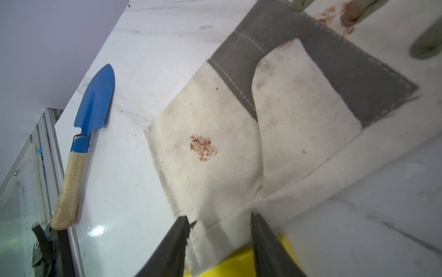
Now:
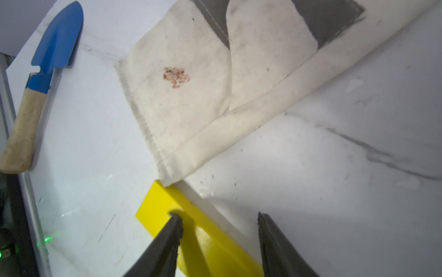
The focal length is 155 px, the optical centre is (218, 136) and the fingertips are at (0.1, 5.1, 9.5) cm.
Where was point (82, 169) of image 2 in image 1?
[119, 230]
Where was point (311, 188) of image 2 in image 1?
out of view
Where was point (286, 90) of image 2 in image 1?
[327, 176]
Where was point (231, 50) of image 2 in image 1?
[260, 126]
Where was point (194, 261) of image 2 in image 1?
out of view
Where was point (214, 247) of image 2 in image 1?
out of view
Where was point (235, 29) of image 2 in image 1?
[263, 105]
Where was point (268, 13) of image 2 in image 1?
[298, 89]
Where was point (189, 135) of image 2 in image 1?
[219, 217]
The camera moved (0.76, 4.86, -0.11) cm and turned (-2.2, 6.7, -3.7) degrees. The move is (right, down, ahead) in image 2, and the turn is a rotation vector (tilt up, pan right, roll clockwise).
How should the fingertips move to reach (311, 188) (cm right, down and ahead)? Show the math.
Match in image 1: out of view, so can't triangulate
Estimated depth ≈ 9.2 cm
Right of the camera ≈ 5.6 cm
Down from the camera ≈ 2.9 cm
Offset = (right, down, depth) − fingertips = (5.6, 2.9, 9.2) − (0.1, 5.1, 9.5) = (5.5, -2.2, -0.3) cm
Between the fingers? no
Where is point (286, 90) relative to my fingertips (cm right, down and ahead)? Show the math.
Match in image 1: (327, 176)
Lens distortion: small
Without the rotation = (327, 176) rotated by (2.2, -6.7, 3.7) degrees = (299, 173)
Shift in y = 173 − 90 = 83 px
Pixels from centre = 173 − 136 = 37 px
Depth = (focal length × move down − pixels from centre × move ahead) ÷ shift = (155 × 4.86 − 37 × (-0.11)) ÷ 83 = (753.3 − (-4.07)) ÷ 83 = 757.37 ÷ 83 = 9.1 cm
Right of the camera ≈ 4.0 cm
Down from the camera ≈ -2.5 cm
Offset = (right, down, depth) − fingertips = (4.0, -2.5, 9.1) − (0.1, 5.1, 9.5) = (3.9, -7.6, -0.4) cm
Between the fingers? no
